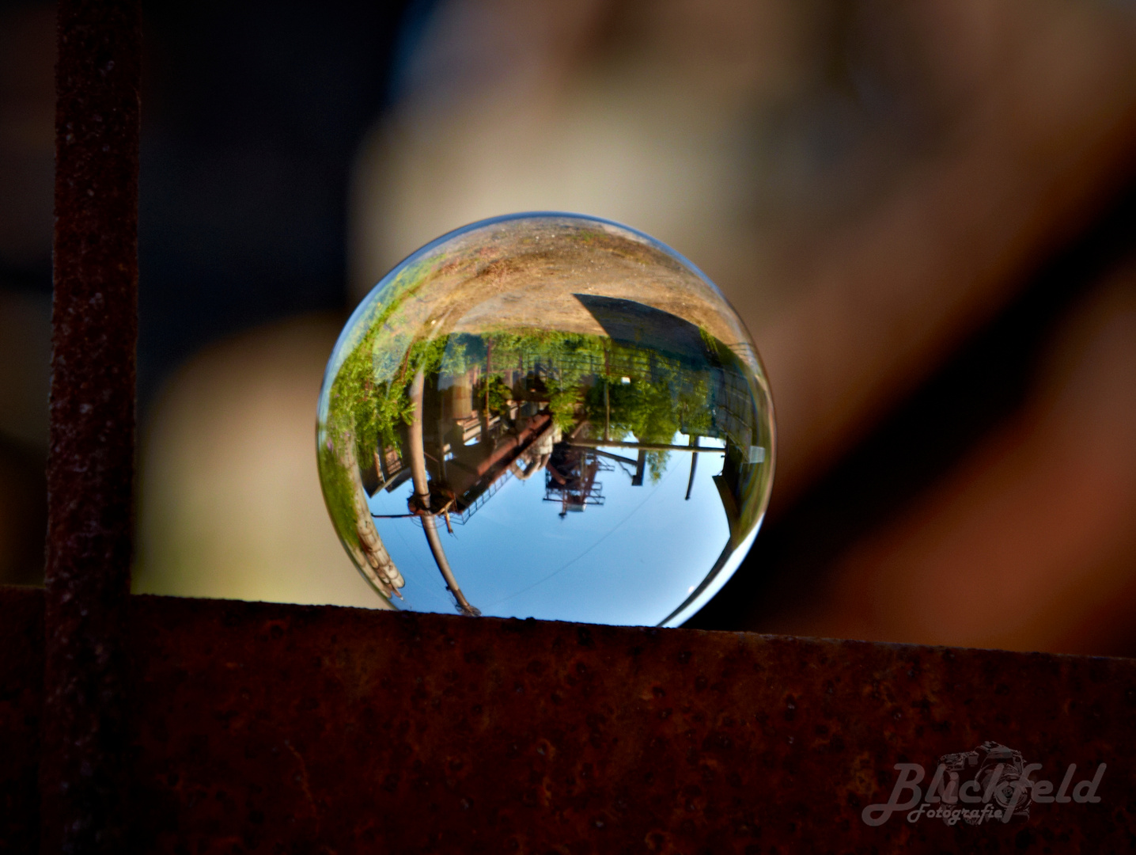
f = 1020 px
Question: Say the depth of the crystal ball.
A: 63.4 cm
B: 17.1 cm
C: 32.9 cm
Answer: B: 17.1 cm

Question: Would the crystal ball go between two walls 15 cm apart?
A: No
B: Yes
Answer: B: Yes

